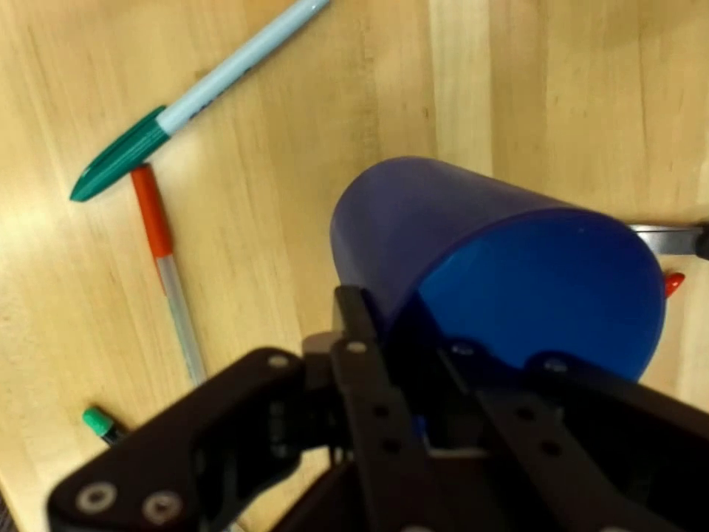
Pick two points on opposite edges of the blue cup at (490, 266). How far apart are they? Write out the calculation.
Real span ≈ 11.0 cm
Endpoints: (331, 227), (664, 310)
Span in pixels = √((664 - 331)² + (310 - 227)²) = 343 px
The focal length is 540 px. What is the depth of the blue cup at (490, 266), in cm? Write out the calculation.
Distance = focal length × real span / span in pixels = 540 × 11.0 / 343 = 17.3 cm
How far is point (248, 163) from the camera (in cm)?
25.3
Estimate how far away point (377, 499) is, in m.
0.074
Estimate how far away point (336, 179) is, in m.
0.259
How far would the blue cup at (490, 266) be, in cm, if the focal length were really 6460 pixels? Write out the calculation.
Distance = focal length × real span / span in pixels = 6460 × 11.0 / 343 = 207.2 cm
